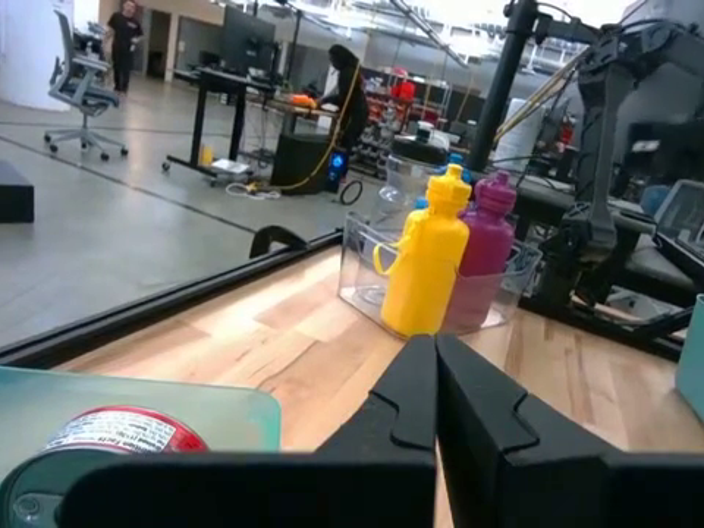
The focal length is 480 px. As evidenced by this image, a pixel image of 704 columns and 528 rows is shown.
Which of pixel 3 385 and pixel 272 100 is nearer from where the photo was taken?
pixel 3 385

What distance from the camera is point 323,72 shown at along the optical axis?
459.8 cm

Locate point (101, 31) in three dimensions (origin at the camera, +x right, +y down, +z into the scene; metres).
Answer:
(-2.320, -2.168, 4.619)

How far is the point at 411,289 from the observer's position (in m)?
0.522

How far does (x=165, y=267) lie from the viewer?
8.204 ft

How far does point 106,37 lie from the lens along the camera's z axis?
15.838 feet

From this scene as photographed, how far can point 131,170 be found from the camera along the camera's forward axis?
157.05 inches

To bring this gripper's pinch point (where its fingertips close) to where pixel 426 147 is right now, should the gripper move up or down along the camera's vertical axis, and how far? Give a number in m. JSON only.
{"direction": "up", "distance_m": 0.155}

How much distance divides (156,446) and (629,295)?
102.2 cm

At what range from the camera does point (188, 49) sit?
451.6cm

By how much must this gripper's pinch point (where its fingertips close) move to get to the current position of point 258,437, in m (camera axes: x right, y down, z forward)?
(-0.072, 0.079, 0.167)

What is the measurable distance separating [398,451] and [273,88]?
423.9 cm

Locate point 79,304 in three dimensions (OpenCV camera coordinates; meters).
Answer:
(-1.107, 0.166, 2.027)

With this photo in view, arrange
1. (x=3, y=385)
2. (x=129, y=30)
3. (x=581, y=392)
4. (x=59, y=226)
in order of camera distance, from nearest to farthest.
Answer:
1. (x=3, y=385)
2. (x=581, y=392)
3. (x=59, y=226)
4. (x=129, y=30)

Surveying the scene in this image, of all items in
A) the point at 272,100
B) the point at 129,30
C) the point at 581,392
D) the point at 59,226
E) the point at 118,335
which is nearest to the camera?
the point at 118,335

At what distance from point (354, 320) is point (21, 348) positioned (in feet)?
1.015

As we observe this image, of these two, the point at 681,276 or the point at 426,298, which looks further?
the point at 681,276

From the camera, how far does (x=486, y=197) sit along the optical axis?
1.841 ft

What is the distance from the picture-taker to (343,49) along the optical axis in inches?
162.23

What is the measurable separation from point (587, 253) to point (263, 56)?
3.792 meters

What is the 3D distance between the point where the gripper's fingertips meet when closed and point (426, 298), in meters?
0.420

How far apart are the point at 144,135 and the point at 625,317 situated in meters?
5.334

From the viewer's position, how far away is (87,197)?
3.236 meters

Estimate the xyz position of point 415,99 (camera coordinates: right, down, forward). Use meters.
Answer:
(0.604, -1.542, 4.418)

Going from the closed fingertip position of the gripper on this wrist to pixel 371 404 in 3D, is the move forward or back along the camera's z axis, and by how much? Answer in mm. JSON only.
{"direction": "back", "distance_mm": 37}

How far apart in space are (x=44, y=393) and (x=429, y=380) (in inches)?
10.16

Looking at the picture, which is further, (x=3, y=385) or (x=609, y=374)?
(x=609, y=374)
